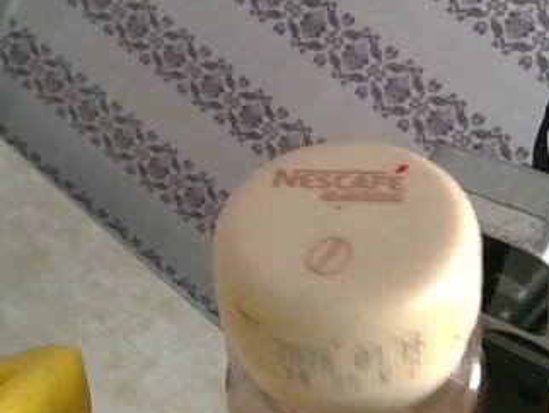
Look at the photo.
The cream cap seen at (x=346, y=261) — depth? Roughly 7.4 centimetres
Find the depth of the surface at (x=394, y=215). Roughly 7.7 centimetres
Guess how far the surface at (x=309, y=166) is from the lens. Roughly 8.4 centimetres
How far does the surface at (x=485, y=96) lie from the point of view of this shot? Roughly 69.9 centimetres
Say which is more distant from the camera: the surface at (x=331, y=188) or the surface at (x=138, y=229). The surface at (x=138, y=229)
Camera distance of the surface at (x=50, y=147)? Roughly 90.5 centimetres
